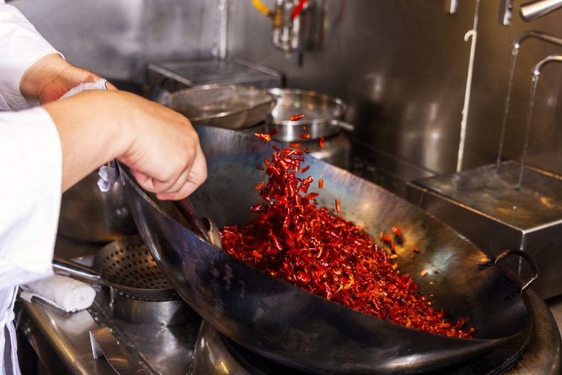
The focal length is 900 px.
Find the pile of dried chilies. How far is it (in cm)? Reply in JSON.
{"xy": [327, 250], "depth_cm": 111.8}
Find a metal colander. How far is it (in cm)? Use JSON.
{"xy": [133, 271], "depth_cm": 135.6}
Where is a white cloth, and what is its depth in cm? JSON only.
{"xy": [111, 167], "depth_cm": 107.4}
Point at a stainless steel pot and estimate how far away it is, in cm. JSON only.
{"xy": [312, 111], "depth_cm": 192.2}
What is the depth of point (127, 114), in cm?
91.8
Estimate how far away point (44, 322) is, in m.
1.28
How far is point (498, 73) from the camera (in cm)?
158.1
